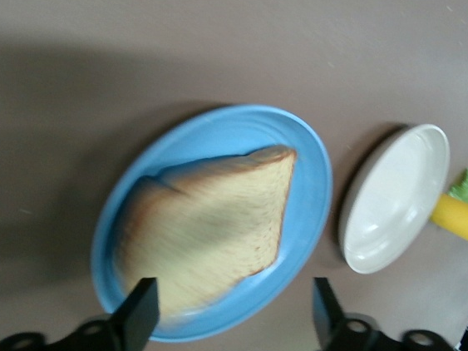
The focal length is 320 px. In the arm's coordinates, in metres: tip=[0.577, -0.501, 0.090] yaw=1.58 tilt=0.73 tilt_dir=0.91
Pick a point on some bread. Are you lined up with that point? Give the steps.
Bread: pixel (200, 232)
Where the gripper would land, going straight down: (184, 225)
Gap right in the image: about 0.010 m
Gap up in the image: about -0.010 m
Image right, in the arm's axes = (cos(yaw), sin(yaw)) = (cos(1.58), sin(1.58)) = (-0.009, 1.000)
Image up, in the arm's axes = (-sin(yaw), cos(yaw)) = (-1.000, -0.009)
Move = gap right * image right + gap up * image up = 0.010 * (-0.009, 1.000) + (-0.010) * (-1.000, -0.009) = (0.010, 0.010) m
Goal = tip + move = (0.577, -0.501) + (0.010, 0.010) = (0.587, -0.491) m
Length of the move = sqrt(0.010^2 + 0.010^2) = 0.014 m
Lined up (within 0.02 m)? 0.014 < 0.02, so yes
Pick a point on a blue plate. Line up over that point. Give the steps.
Blue plate: pixel (235, 130)
Where the gripper would land, going straight down: (184, 225)
Gap right in the image: about 0.055 m
Gap up in the image: about 0.045 m
Image right, in the arm's axes = (cos(yaw), sin(yaw)) = (cos(1.58), sin(1.58)) = (-0.009, 1.000)
Image up, in the arm's axes = (-sin(yaw), cos(yaw)) = (-1.000, -0.009)
Move = gap right * image right + gap up * image up = 0.055 * (-0.009, 1.000) + 0.045 * (-1.000, -0.009) = (-0.045, 0.055) m
Goal = tip + move = (0.577, -0.501) + (-0.045, 0.055) = (0.532, -0.446) m
Length of the move = sqrt((-0.045)^2 + 0.055^2) = 0.071 m
Lined up before moving (within 0.02 m)? 0.071 >= 0.02, so no
